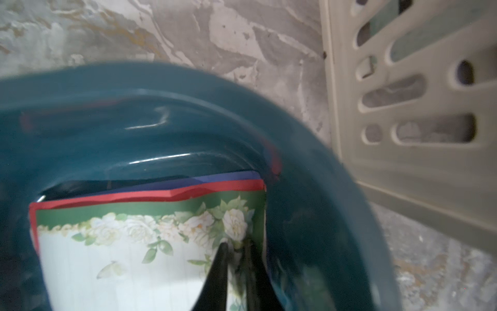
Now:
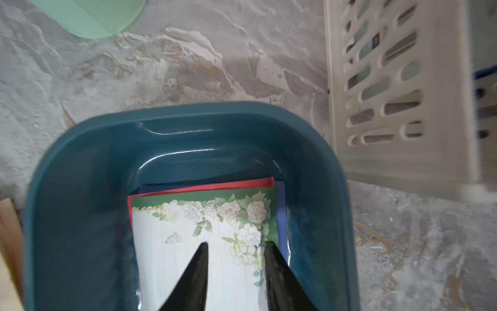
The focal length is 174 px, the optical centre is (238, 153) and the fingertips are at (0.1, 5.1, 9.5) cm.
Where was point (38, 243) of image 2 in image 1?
out of view
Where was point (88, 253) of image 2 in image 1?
out of view
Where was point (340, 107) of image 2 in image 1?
[345, 79]
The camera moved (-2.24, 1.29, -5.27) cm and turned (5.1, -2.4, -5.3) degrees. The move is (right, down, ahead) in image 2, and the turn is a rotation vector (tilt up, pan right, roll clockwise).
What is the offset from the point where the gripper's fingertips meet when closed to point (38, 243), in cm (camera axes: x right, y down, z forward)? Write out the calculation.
Match in image 1: out of view, so can't triangulate
Estimated depth ≈ 9.2 cm
Right of the camera ≈ -10.6 cm
Down from the camera ≈ 4.5 cm
Offset = (right, down, depth) − fingertips = (-10.6, 4.5, 9.2) − (0.1, 5.1, 9.5) = (-10.7, -0.6, -0.3) cm
Is that point where the fingertips would close? no
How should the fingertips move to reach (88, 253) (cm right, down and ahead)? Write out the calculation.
Match in image 1: out of view, so can't triangulate
Estimated depth ≈ 11.8 cm
Right of the camera ≈ -10.2 cm
Down from the camera ≈ 6.3 cm
Offset = (right, down, depth) − fingertips = (-10.2, 6.3, 11.8) − (0.1, 5.1, 9.5) = (-10.3, 1.2, 2.3) cm
Is that point where the fingertips would close? no
